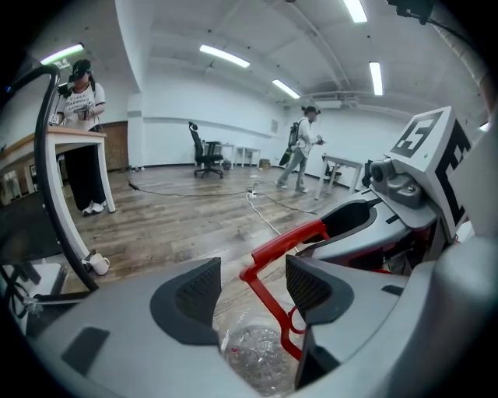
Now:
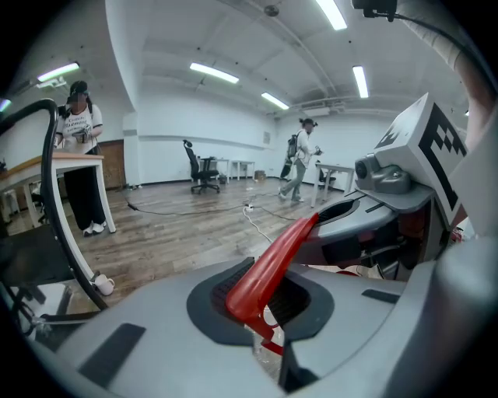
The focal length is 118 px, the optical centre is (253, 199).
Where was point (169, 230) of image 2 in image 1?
[169, 211]
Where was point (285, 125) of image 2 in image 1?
[294, 114]
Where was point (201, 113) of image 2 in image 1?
[209, 96]
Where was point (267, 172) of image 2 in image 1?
[272, 162]
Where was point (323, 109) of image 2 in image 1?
[335, 102]
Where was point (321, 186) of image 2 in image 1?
[326, 180]
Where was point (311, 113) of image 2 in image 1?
[322, 105]
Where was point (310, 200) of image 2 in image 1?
[314, 193]
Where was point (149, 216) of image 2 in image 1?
[151, 197]
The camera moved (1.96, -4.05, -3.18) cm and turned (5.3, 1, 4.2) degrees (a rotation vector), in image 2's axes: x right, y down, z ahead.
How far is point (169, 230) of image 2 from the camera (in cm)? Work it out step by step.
In image 1: (169, 211)
Lens distortion: too large to triangulate
Depth ≈ 100.2 cm
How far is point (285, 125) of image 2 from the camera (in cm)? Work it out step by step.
In image 1: (294, 114)
Lens distortion: too large to triangulate
Depth ≈ 508.2 cm
